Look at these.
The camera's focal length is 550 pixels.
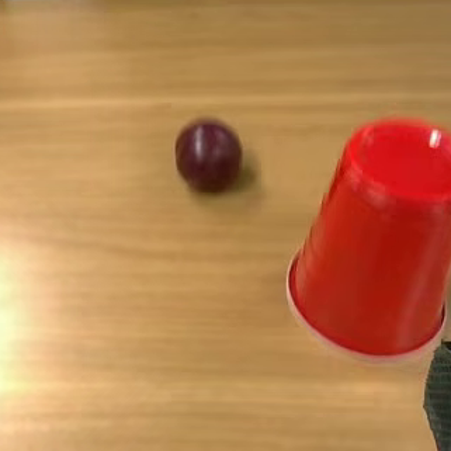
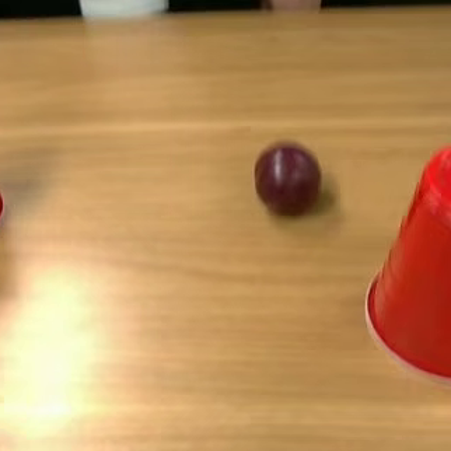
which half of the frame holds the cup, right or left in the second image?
Right.
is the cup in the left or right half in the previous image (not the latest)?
Right.
